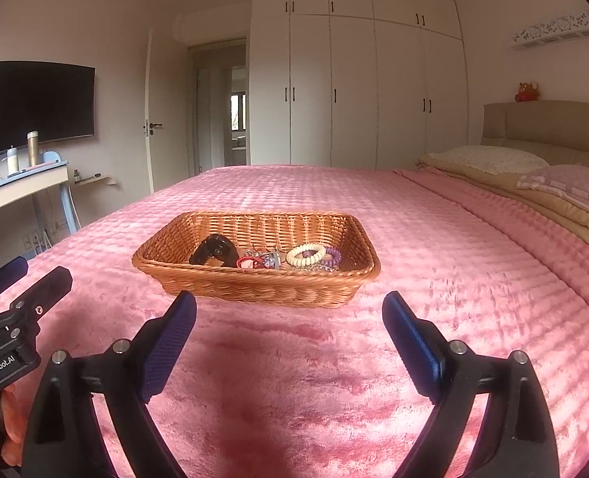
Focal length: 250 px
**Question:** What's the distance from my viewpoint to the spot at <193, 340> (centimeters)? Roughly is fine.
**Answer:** Around 22 cm.

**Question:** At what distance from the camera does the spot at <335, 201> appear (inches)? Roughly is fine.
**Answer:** Around 28 in.

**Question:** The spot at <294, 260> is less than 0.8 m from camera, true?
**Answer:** Yep.

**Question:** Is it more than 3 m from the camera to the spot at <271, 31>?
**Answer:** Nope.

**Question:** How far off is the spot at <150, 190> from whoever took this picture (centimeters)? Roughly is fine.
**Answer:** Around 211 cm.

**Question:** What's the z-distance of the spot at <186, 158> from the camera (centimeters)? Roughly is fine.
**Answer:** Around 277 cm.

